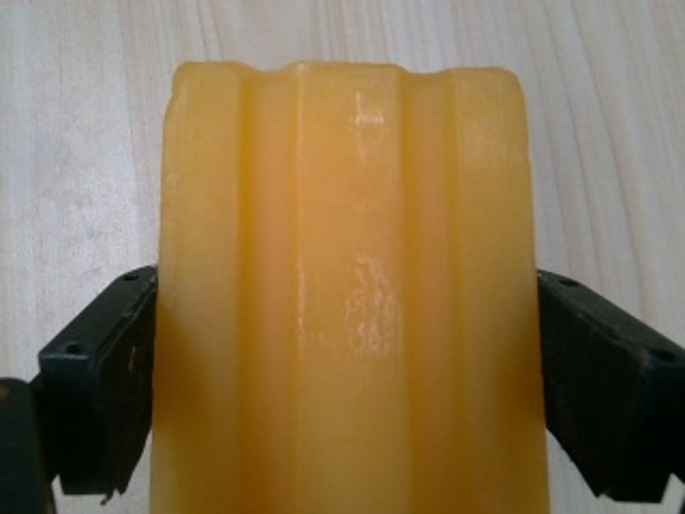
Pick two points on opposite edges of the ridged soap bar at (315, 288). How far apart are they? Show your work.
True span ≈ 6.5 cm
Opposite edges: (161, 288), (534, 288)
Apparent span = 534 - 161 = 373 px
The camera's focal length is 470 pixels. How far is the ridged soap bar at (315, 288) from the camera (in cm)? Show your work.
Distance from the camera = focal length · true span / apparent span = 470 · 6.5 / 373 = 8.2 cm
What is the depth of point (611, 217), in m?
0.179
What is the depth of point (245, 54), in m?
0.184
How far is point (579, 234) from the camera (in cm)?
17.7
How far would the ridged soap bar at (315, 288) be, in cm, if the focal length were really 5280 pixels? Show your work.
Distance from the camera = focal length · true span / apparent span = 5280 · 6.5 / 373 = 92.0 cm
